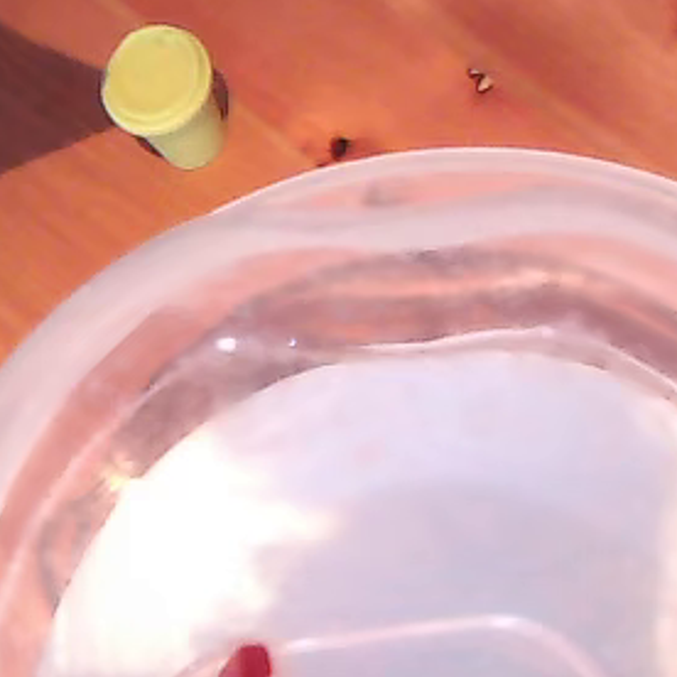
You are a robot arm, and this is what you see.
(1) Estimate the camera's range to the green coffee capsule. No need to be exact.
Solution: 297 millimeters
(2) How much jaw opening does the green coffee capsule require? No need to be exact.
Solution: 36 millimeters
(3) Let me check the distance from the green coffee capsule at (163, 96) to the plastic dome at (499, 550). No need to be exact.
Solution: 167 millimeters
